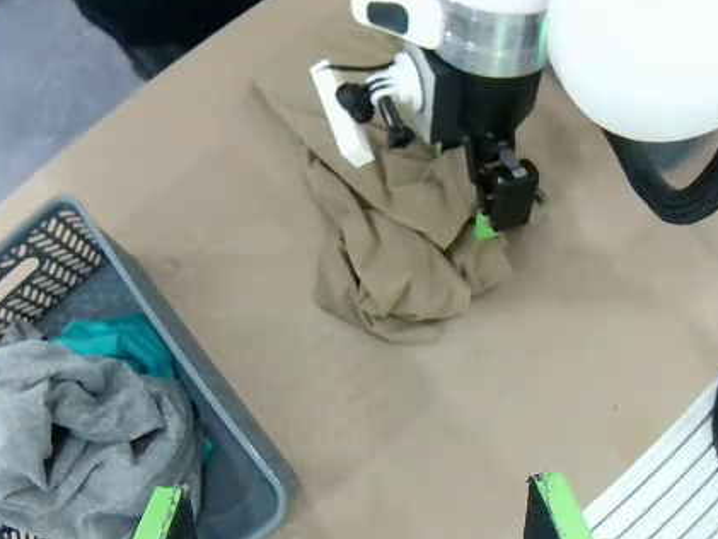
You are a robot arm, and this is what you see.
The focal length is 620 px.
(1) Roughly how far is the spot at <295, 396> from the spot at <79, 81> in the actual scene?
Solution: 130.9 cm.
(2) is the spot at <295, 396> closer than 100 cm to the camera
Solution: Yep.
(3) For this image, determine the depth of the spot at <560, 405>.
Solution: 51.7 cm.
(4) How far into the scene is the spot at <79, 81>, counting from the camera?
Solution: 146.4 cm.
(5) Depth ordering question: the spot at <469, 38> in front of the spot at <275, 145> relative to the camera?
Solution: Yep.
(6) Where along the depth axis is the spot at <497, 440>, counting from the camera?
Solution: 51.1 cm.
